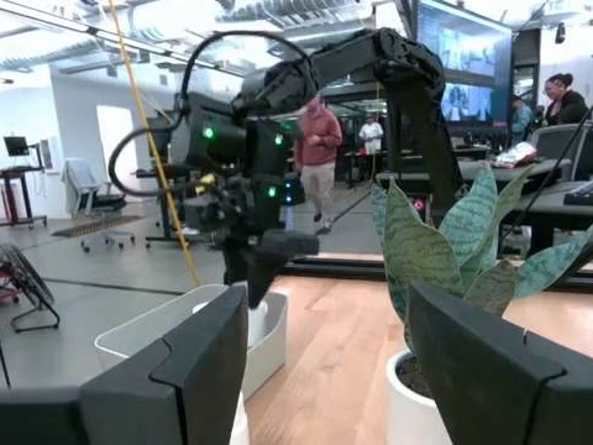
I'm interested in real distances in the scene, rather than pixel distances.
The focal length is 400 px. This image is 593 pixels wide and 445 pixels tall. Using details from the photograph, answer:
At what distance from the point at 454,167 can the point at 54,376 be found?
216.8cm

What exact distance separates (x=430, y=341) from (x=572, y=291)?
0.717m

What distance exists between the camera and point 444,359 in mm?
86

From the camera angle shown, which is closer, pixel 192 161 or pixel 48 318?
pixel 192 161

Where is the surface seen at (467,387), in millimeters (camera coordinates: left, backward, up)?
(-33, -77, -32)

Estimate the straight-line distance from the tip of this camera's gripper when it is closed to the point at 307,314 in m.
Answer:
0.535

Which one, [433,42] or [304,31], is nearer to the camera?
[433,42]

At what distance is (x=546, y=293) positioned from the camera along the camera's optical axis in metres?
0.663

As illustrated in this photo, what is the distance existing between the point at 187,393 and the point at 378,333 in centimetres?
52.9

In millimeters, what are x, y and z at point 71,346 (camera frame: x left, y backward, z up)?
(1319, -2283, -726)

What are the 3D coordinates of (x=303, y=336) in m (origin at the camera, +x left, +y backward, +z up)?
(-0.009, -0.560, -0.160)

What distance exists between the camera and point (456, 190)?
67.6 centimetres

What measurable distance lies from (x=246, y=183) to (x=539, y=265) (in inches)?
11.18

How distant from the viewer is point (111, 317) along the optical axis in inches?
105.44

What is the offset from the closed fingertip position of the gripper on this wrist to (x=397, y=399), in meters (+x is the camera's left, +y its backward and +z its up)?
(-0.071, -0.203, -0.119)

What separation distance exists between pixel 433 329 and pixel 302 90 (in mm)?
395

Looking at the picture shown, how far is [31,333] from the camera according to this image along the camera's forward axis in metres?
2.491

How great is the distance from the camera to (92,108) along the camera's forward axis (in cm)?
577.3

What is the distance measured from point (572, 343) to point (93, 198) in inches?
196.95

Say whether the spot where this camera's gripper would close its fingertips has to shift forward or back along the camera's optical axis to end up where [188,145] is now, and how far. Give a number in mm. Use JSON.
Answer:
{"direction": "forward", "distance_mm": 287}

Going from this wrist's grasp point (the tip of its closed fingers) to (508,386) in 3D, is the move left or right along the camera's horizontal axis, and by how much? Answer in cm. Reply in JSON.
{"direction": "right", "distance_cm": 2.7}

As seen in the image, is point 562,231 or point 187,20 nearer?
point 562,231

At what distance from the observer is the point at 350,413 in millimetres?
395

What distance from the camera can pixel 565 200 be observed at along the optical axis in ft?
3.359

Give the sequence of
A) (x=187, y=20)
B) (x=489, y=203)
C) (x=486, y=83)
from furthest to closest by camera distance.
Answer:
(x=187, y=20) → (x=486, y=83) → (x=489, y=203)

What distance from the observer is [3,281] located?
3071 mm

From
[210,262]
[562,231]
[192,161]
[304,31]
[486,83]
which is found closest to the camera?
[192,161]
